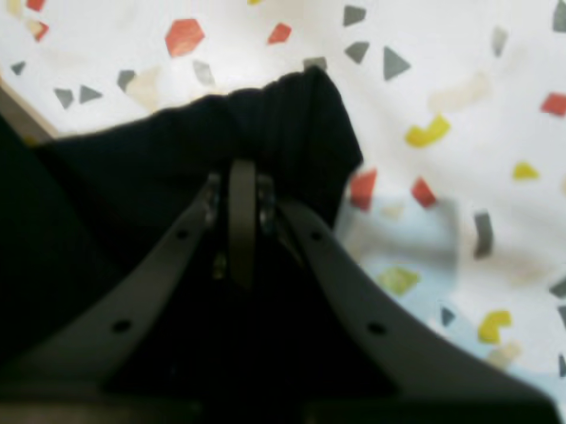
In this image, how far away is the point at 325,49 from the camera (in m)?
0.11

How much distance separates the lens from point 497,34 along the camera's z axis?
10.5 cm

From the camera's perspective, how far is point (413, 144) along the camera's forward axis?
111mm

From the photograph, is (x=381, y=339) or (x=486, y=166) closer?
(x=381, y=339)

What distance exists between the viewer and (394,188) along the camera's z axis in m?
0.11

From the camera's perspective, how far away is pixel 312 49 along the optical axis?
0.356 feet

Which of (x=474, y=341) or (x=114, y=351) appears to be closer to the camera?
(x=114, y=351)

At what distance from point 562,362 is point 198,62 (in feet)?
0.53

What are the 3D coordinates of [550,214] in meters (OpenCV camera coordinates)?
(0.084, 0.001, 0.112)

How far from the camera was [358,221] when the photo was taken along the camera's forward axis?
0.12 m

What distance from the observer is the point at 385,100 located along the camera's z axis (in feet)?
0.36

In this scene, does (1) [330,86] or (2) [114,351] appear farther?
(1) [330,86]

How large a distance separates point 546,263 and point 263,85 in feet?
0.36

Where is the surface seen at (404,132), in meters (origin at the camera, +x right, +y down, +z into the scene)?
(0.039, -0.026, 0.111)

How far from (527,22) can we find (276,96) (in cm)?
7.7

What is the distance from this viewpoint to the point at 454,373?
52 millimetres

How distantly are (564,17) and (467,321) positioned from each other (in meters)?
0.10

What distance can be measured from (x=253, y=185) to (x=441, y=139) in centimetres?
6.3

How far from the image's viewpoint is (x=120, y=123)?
4.47 inches

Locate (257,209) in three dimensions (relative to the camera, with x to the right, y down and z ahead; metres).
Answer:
(-0.008, -0.001, 0.098)

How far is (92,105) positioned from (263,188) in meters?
0.08
